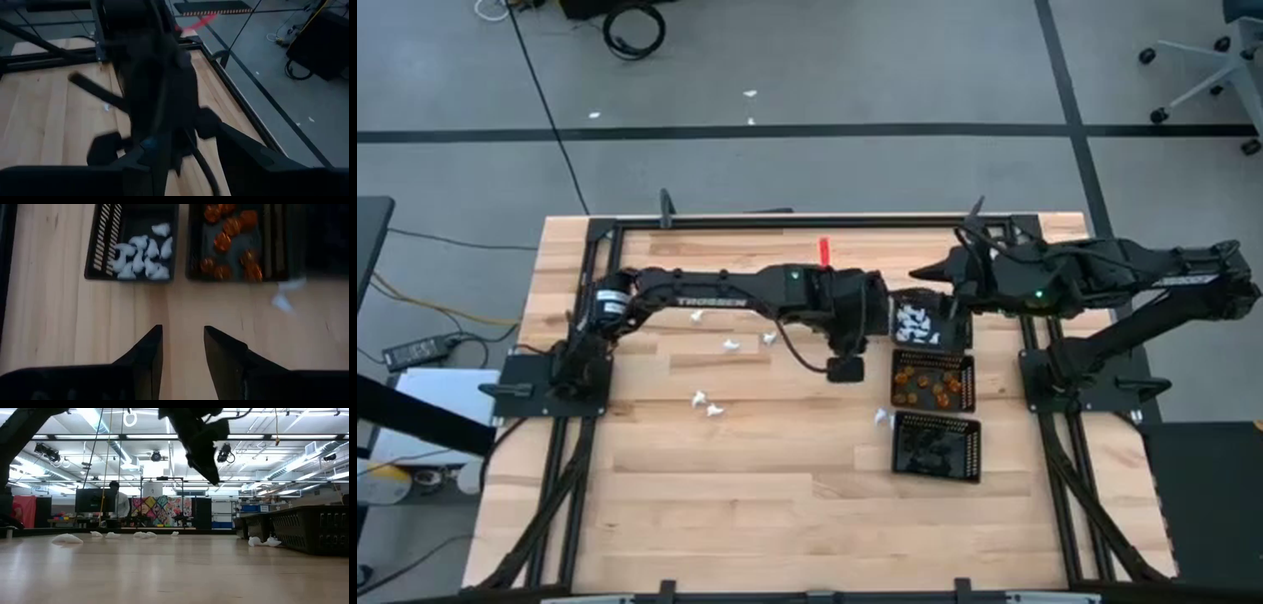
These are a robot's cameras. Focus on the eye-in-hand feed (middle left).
> How much distance lies between the adjoining tray at (190, 264) and the surface at (85, 314), point to point? (in cm)
~17.8 cm.
> When you look at this picture and think about how far things are from the camera, which would you say is nearer, the surface at (195, 299) or the adjoining tray at (190, 264)?
The adjoining tray at (190, 264).
> In terms of depth, which comes first from the camera: the surface at (242, 278) or the surface at (53, 290)?
The surface at (242, 278).
